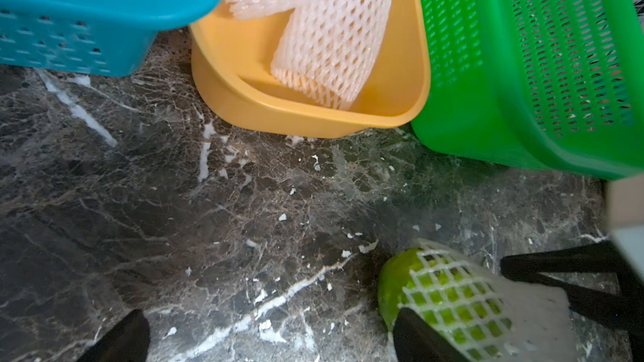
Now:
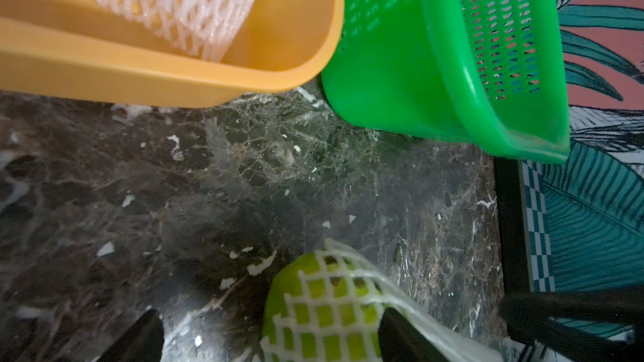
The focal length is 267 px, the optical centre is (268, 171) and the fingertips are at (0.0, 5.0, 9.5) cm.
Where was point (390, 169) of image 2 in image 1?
[473, 191]
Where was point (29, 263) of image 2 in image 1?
[251, 218]
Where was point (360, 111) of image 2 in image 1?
[443, 142]
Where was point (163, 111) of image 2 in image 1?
[309, 140]
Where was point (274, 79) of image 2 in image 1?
[385, 120]
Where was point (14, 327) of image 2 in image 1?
[245, 249]
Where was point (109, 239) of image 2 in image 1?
[284, 212]
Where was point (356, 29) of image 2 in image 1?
[439, 83]
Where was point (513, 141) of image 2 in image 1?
[573, 160]
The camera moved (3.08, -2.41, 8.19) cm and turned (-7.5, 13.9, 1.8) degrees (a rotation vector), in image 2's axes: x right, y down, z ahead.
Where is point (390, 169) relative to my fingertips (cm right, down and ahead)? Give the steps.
Match in image 1: (473, 191)
Lens distortion: small, but non-square pixels can throw off triangulation
Estimated depth ≈ 24.2 cm
Right of the camera = (x - centre x) · depth / focal length = (390 - 268) · 24.2 / 267 = 11.1 cm
Down from the camera = (y - centre y) · depth / focal length = (169 - 171) · 24.2 / 267 = -0.2 cm
Offset = (right, down, depth) - fingertips = (11.1, -0.2, 24.2) - (0.0, 5.0, 9.5) = (11.1, -5.2, 14.7) cm
Between the fingers? no
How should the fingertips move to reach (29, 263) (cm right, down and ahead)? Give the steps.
Match in image 1: (251, 218)
Lens distortion: small
Corrected for the turn = (251, 218) rotated by (7.5, -13.9, -1.8) degrees = (185, 185)
Disparity in x = 185 - 29 = 156 px
Pixels from centre = 185 - 268 = -83 px
Depth = (focal length · move right - pixels from centre · move ahead) / disparity = (267 · 3.08 - (-83) · 8.19) / 156 = (822.36 - (-679.77)) / 156 = 1502.13 / 156 = 9.6 cm
Right of the camera ≈ -8.6 cm
Down from the camera ≈ 3.1 cm
Offset = (right, down, depth) - fingertips = (-8.6, 3.1, 9.6) - (0.0, 5.0, 9.5) = (-8.6, -1.9, 0.1) cm
Between the fingers? no
